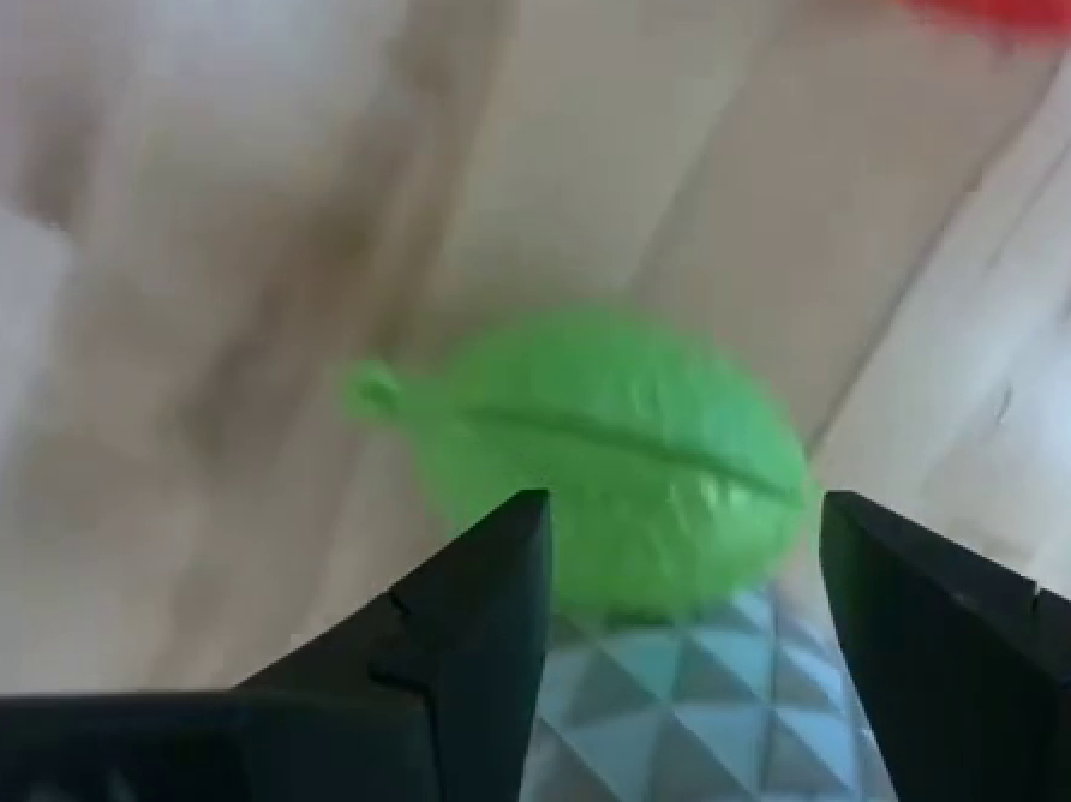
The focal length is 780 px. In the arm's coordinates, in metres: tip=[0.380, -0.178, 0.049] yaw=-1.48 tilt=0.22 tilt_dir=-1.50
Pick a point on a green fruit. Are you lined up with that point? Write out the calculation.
Green fruit: at (601, 491)
Spot straight below the gripper: (678, 476)
Gap right in the image ≈ -0.012 m
Gap up in the image ≈ -0.002 m
Image right, in the arm's axes = (cos(yaw), sin(yaw)) = (cos(-1.48), sin(-1.48)) = (0.091, -0.996)
Image up, in the arm's axes = (-sin(yaw), cos(yaw)) = (0.996, 0.091)
Move = gap right · image right + gap up · image up = -0.012 · (0.091, -0.996) + (-0.002) · (0.996, 0.091) = (-0.003, 0.012) m
New position = tip + move = (0.380, -0.178) + (-0.003, 0.012) = (0.377, -0.166) m
Length of the move = √((-0.003)² + 0.012²) = 0.012 m
Lined up (within 0.02 m)? 0.012 < 0.02, so yes
